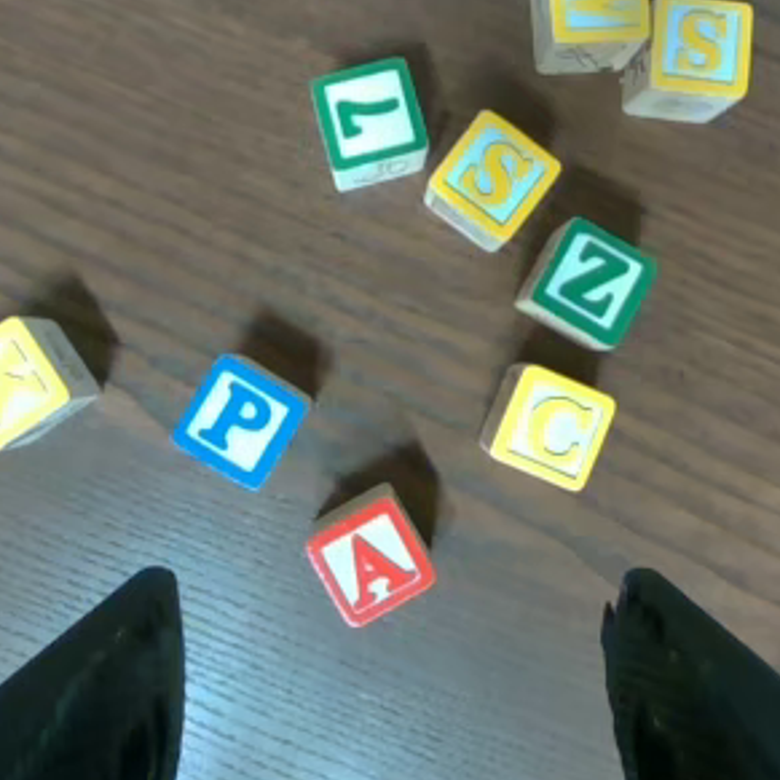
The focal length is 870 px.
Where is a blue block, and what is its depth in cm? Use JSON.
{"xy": [250, 408], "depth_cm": 25.6}
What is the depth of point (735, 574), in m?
0.29
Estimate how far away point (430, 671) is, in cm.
28.2
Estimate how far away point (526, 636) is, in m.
0.28
